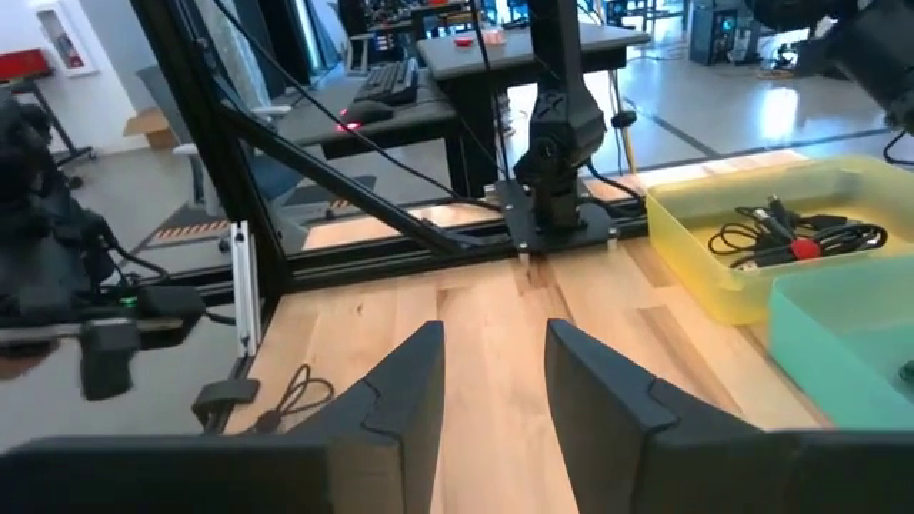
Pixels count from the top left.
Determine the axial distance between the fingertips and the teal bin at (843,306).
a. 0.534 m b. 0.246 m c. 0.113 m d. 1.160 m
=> b. 0.246 m
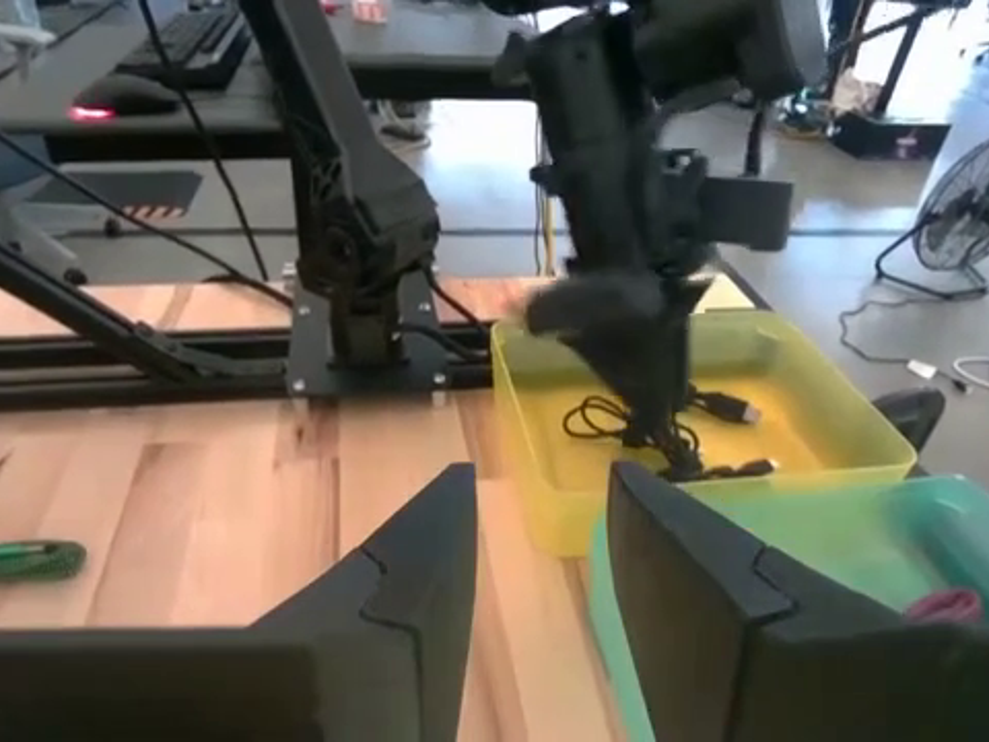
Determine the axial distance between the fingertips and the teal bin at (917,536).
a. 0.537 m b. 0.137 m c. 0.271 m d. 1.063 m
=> c. 0.271 m
